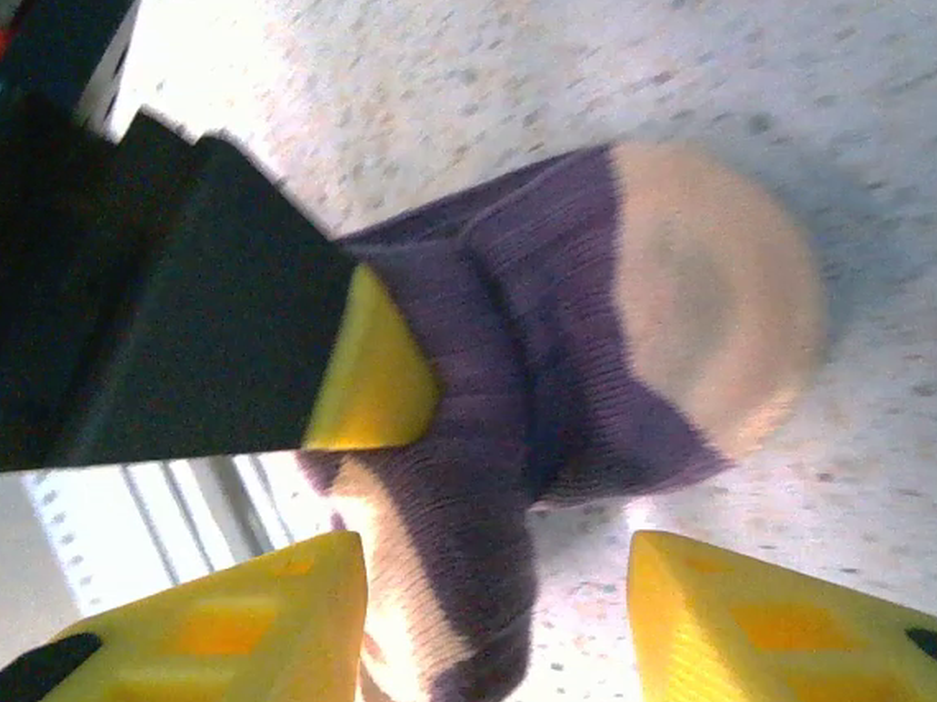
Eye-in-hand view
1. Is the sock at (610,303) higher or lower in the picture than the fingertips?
higher
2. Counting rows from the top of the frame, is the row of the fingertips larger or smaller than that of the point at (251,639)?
smaller
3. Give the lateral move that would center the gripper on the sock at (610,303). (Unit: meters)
right by 0.025 m
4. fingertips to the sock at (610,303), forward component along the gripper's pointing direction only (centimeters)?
about 6.0 cm
